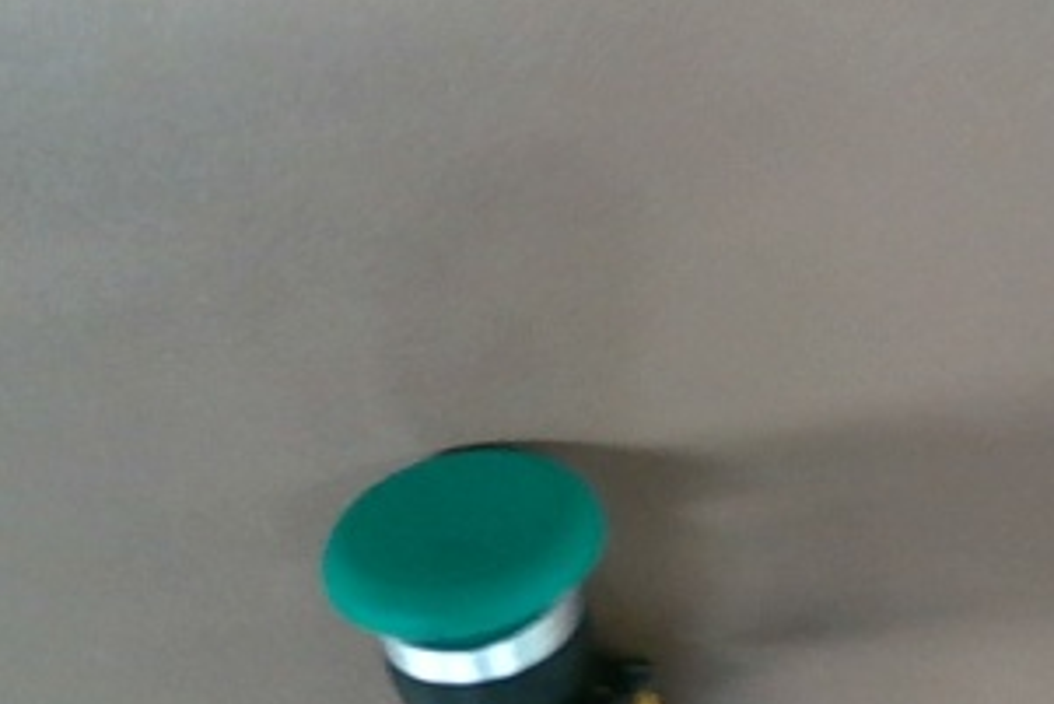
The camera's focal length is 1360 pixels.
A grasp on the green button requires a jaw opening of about 37mm.
